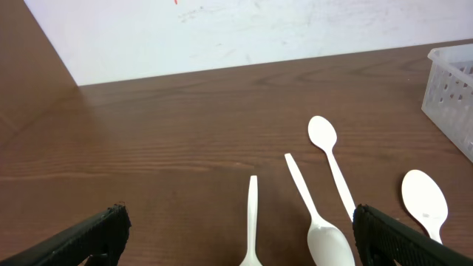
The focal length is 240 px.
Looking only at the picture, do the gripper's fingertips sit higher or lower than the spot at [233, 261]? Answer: In the picture, the gripper's fingertips appear higher than the spot at [233, 261].
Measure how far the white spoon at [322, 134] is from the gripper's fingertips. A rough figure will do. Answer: I'd put it at 284 millimeters.
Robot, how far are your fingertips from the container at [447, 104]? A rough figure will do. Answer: 345 millimeters from the fingertips.
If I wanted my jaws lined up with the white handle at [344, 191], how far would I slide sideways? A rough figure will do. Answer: Close to 122 millimeters right.
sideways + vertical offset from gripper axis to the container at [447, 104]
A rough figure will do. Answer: In gripper coordinates, pointing the fingers straight at the container at [447, 104] calls for a shift of 266 millimeters right and 28 millimeters down.
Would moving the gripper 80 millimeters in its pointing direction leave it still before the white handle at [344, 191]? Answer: yes
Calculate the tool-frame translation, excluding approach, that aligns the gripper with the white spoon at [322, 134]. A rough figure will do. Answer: It's 123 millimeters right and 82 millimeters down in the gripper's frame.
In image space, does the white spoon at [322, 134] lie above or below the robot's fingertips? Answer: The white spoon at [322, 134] appears above the robot's fingertips in the camera image.
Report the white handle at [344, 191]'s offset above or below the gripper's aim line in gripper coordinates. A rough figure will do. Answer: The gripper should go 109 millimeters down.
